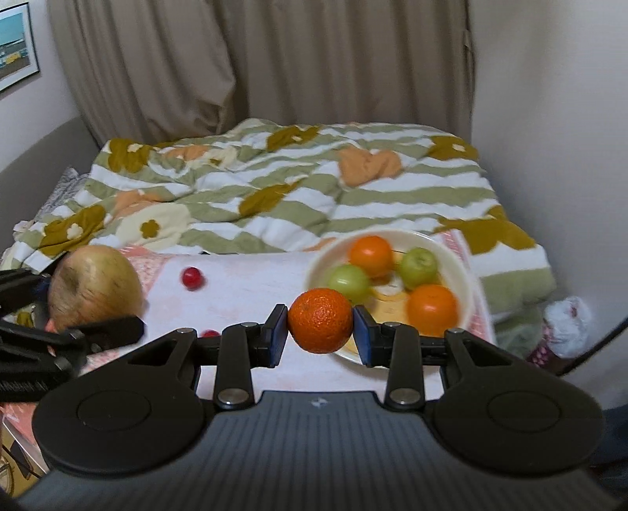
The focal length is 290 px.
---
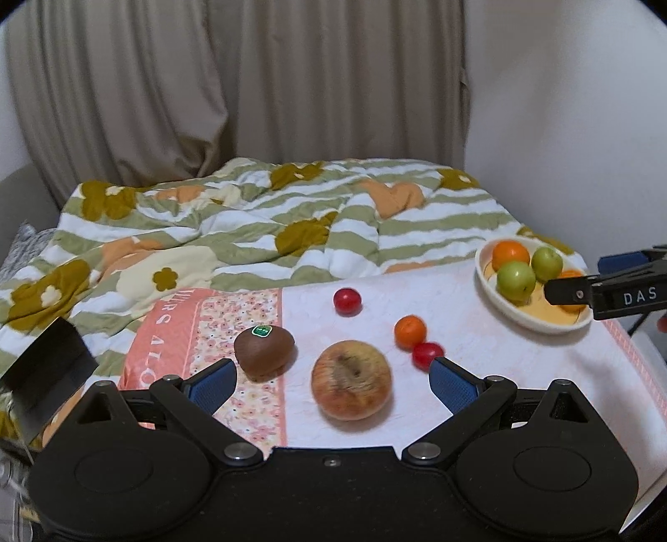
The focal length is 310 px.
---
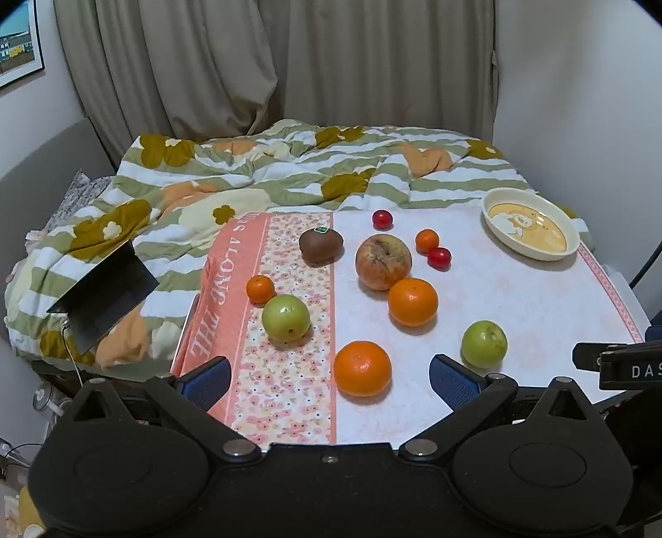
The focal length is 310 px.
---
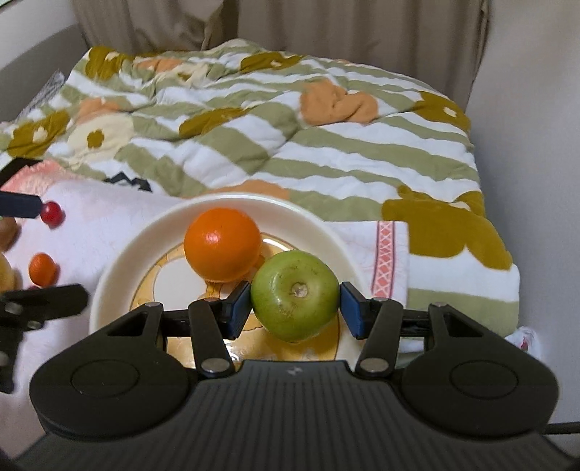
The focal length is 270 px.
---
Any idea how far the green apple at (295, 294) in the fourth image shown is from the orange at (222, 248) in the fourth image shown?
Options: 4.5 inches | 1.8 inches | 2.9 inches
2.9 inches
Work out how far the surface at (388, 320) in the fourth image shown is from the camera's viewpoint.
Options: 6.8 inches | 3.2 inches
3.2 inches
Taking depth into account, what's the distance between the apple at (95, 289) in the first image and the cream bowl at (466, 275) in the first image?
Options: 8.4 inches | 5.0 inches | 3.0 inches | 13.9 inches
13.9 inches
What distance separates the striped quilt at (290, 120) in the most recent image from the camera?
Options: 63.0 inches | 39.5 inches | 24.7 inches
24.7 inches
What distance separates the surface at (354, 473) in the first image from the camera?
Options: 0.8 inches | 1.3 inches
1.3 inches
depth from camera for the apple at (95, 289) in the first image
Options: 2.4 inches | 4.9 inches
4.9 inches
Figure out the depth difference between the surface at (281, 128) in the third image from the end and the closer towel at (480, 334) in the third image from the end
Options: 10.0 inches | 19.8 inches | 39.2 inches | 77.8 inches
39.2 inches
